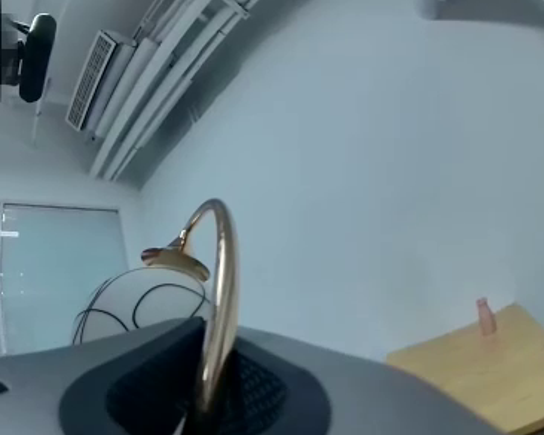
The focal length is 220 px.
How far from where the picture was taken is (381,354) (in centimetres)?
101.5

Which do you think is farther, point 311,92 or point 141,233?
point 141,233

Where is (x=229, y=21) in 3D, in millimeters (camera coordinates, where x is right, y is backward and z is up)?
(-197, -1182, 1296)

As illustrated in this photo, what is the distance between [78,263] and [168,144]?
4.575 ft

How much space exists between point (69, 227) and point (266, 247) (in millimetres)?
1695

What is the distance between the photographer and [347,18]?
3.628ft

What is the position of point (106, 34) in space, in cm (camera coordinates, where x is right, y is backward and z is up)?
(-99.8, -93.8, 122.8)

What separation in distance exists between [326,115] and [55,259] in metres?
2.220

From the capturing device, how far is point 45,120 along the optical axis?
143.9cm

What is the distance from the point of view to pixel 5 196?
3.262 feet

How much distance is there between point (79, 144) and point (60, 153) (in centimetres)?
25.8

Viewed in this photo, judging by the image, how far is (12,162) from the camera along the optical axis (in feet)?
3.580

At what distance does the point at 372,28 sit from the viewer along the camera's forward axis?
104.1 centimetres

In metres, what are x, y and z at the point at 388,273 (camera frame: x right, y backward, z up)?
(0.545, -1.037, -0.257)

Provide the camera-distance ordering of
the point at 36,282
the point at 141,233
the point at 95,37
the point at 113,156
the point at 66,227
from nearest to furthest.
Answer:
the point at 95,37 → the point at 36,282 → the point at 66,227 → the point at 113,156 → the point at 141,233

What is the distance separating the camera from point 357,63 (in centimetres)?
110.2

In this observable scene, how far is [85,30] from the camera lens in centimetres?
110.8

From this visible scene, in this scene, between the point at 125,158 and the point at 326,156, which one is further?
the point at 125,158

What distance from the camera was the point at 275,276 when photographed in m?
1.325

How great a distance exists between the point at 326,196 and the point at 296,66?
2.757 ft

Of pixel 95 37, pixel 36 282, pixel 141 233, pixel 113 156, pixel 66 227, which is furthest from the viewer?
pixel 141 233

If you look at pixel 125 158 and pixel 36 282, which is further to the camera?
pixel 125 158

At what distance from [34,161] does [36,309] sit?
4.470ft
